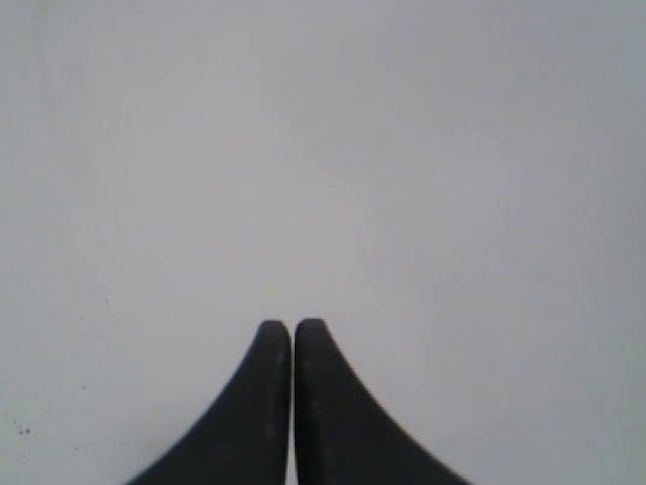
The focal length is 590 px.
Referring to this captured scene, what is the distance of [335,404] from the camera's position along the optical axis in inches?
3.34

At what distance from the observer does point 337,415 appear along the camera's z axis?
0.271 ft

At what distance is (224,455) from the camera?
72 millimetres

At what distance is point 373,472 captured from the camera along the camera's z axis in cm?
6.9

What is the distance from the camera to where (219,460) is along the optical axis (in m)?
0.071

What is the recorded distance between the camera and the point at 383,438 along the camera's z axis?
3.06 inches

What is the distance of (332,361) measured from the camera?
0.098 metres

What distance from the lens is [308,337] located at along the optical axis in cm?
11.2

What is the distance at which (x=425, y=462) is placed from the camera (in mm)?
71
